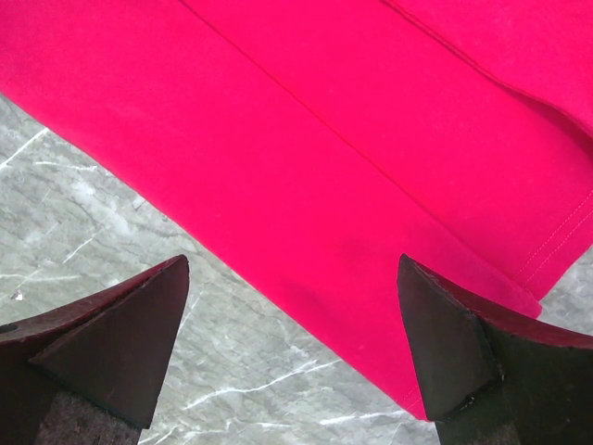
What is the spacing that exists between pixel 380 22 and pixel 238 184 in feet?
0.41

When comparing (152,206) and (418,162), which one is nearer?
(418,162)

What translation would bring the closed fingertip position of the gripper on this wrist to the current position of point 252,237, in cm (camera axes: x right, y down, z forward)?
(-2.7, -0.8, 8.2)

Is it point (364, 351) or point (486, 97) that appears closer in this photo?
point (486, 97)

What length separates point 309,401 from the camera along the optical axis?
10.19 inches

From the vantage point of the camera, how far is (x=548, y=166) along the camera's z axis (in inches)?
8.15

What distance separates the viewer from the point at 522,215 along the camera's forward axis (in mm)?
214

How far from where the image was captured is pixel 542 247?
0.21 meters

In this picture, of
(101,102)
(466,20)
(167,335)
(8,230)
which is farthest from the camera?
(8,230)

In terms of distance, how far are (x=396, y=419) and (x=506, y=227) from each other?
15.2cm

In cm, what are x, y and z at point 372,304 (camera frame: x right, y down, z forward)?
(4.4, 5.3, 23.1)

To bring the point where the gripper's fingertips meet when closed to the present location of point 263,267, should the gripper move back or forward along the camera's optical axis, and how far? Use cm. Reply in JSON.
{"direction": "forward", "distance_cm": 8.5}

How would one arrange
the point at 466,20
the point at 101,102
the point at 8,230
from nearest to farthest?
the point at 466,20 < the point at 101,102 < the point at 8,230

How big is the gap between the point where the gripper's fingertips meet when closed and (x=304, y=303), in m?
0.09

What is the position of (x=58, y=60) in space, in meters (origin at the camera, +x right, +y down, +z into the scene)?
(-0.153, -0.100, 0.225)

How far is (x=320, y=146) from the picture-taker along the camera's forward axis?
0.22 meters

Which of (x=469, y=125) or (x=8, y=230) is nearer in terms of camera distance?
(x=469, y=125)

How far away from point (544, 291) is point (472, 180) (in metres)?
0.08

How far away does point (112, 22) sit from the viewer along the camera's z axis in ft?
0.71

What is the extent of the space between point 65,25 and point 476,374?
27.8 centimetres

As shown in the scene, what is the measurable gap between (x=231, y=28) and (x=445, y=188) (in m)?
0.16

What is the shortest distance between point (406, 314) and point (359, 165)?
0.11 metres

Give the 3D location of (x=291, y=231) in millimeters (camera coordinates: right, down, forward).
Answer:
(-8, 7, 229)

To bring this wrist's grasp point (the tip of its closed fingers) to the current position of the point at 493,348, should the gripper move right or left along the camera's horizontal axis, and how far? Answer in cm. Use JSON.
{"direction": "right", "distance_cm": 4.4}

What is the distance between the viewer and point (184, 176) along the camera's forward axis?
0.23 metres

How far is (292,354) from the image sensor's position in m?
0.25

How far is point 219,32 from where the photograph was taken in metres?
0.21
